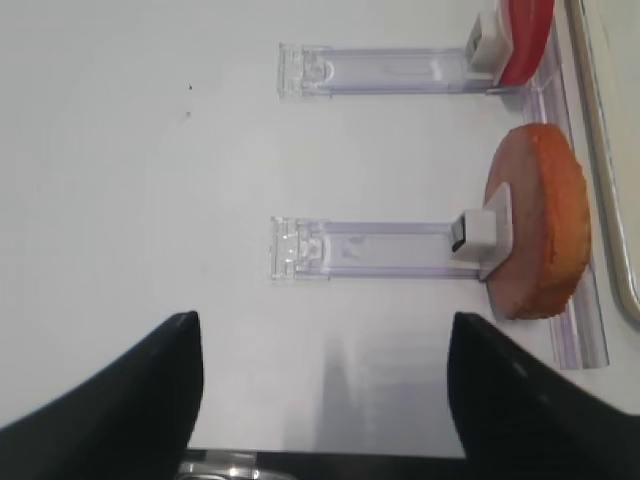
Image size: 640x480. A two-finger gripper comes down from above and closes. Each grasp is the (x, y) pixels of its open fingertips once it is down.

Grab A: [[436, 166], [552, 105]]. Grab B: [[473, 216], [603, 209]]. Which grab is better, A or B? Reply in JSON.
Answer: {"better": "B", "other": "slips"}

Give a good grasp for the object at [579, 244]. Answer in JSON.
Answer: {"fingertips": [[465, 204], [582, 137]]}

